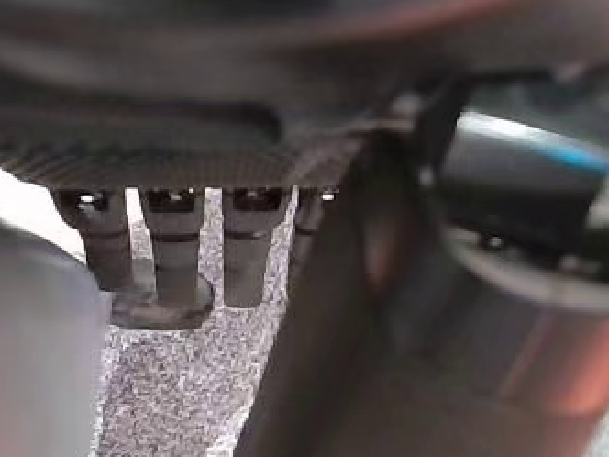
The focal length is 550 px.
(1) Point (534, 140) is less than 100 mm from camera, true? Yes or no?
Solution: Yes.
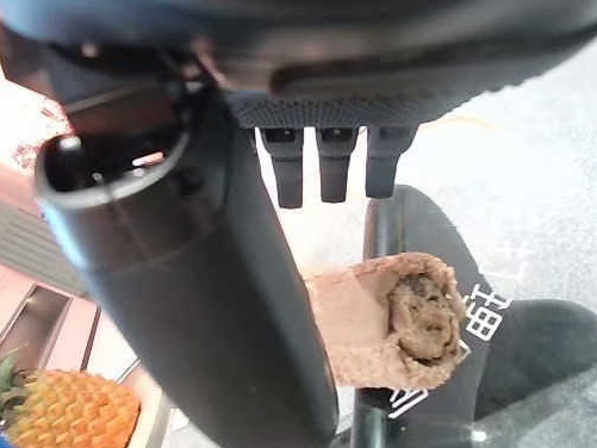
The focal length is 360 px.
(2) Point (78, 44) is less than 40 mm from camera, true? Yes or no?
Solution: No.
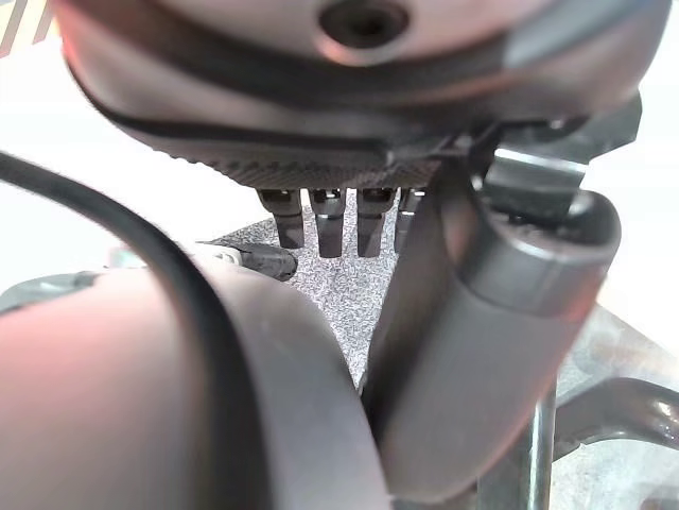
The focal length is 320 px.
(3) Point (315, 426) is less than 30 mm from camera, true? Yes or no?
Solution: No.
